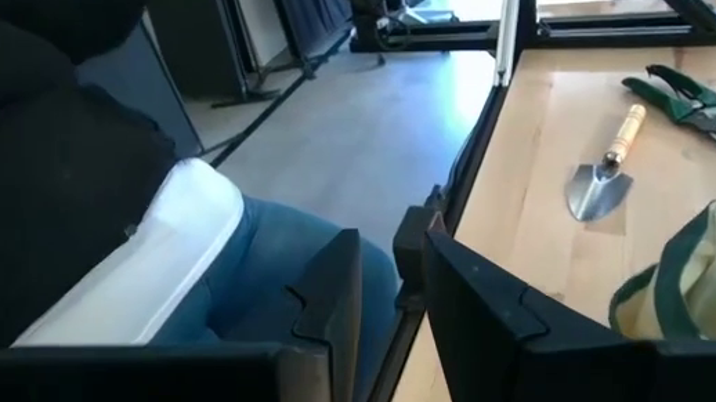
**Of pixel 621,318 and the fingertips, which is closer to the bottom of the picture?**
pixel 621,318

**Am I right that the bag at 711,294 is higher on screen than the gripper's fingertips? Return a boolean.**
false

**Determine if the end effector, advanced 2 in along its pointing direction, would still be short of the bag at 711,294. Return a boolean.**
true

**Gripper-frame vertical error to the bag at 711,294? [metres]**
down by 0.076 m

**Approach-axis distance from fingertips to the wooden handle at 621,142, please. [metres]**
0.317 m

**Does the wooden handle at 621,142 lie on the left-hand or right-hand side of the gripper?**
right

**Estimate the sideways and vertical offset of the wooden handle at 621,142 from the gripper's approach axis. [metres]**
right by 0.247 m, down by 0.072 m

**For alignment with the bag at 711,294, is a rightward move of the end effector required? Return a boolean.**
true

